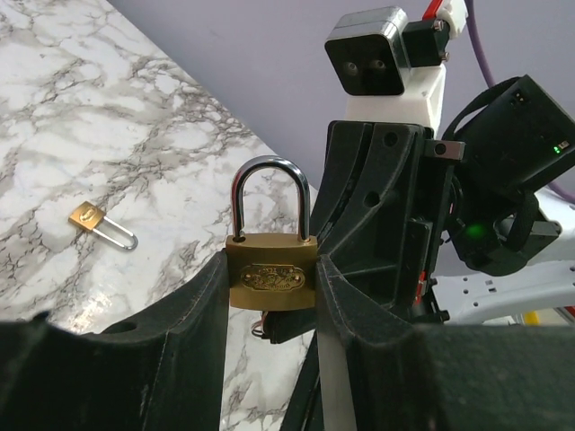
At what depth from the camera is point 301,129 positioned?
0.699 m

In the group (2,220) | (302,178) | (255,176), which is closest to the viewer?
(302,178)

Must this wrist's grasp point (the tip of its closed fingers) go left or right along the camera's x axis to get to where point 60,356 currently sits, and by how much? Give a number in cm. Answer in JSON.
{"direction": "left", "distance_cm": 2.0}

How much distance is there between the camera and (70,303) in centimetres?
33.5

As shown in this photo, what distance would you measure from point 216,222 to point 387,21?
37.8cm

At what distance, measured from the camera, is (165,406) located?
66 mm

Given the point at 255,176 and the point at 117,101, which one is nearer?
the point at 117,101

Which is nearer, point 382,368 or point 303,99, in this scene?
point 382,368

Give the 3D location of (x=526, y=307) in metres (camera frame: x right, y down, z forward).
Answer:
(0.279, 0.103, 0.409)

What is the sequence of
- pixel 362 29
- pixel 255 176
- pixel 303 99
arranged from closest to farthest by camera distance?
pixel 362 29
pixel 255 176
pixel 303 99

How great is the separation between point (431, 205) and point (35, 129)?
450mm

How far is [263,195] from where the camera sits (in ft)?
1.975

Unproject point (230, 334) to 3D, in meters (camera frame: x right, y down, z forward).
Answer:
(-0.071, 0.137, 0.420)

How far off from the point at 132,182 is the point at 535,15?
0.608m

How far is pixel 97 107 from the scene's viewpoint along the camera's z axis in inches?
19.28

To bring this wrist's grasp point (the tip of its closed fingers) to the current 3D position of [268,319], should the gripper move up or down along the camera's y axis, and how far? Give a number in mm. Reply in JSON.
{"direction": "down", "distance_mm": 25}

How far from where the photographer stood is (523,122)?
0.214 m

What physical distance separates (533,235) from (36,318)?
0.420 meters

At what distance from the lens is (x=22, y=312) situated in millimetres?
308

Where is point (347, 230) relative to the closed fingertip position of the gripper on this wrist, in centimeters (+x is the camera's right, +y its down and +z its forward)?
(3.5, -1.4, 2.4)

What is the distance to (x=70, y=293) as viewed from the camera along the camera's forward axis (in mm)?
340

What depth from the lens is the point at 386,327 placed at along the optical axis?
0.244 feet

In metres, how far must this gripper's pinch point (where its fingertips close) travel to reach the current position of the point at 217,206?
0.390

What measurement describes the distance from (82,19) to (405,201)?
0.645m

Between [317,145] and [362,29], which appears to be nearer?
[362,29]

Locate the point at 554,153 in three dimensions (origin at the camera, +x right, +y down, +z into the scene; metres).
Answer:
(0.163, -0.041, 0.213)

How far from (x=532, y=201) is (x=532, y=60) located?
15.87 inches
